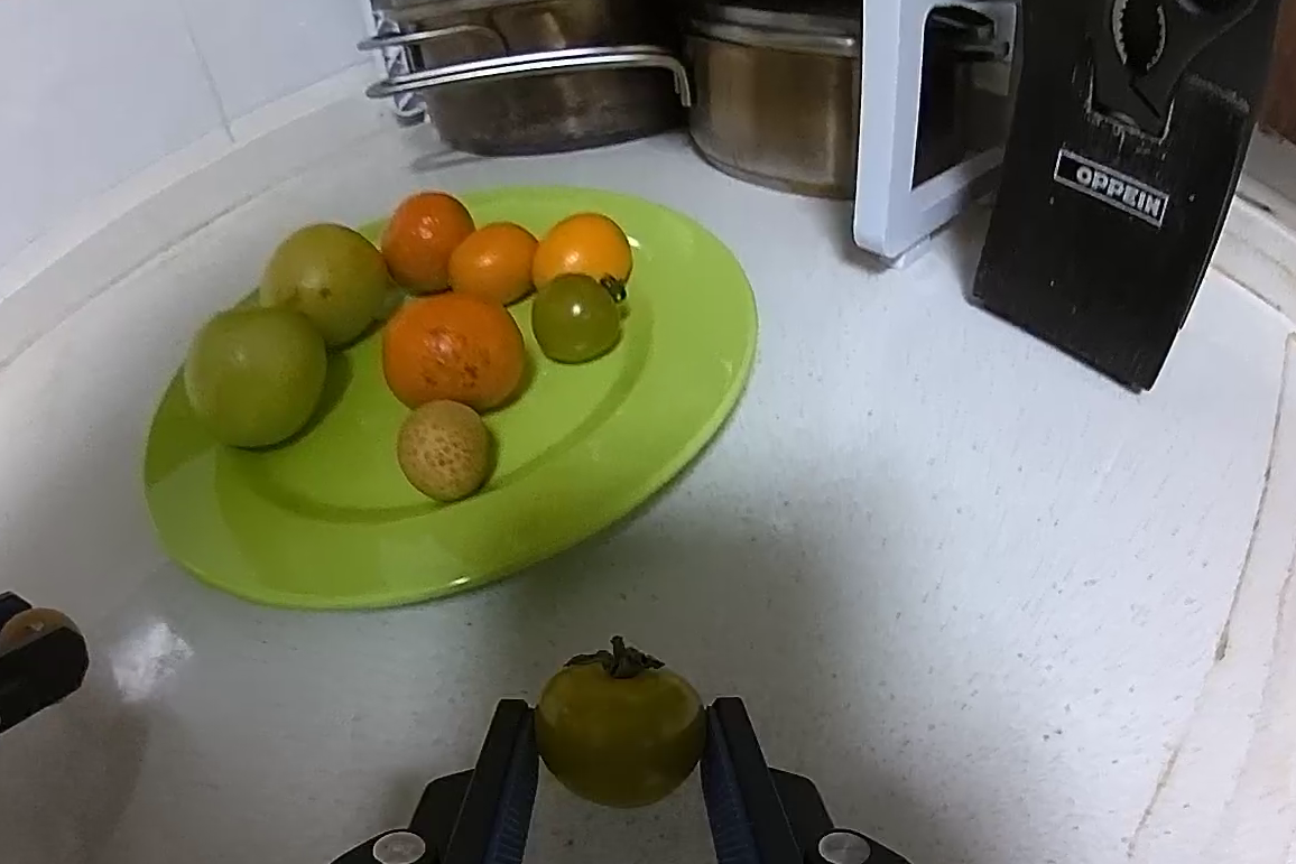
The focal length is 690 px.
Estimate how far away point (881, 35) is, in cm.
16.7
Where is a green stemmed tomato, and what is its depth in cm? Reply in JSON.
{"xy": [621, 734], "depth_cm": 10.7}
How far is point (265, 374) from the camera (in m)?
0.189
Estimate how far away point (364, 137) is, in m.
0.439
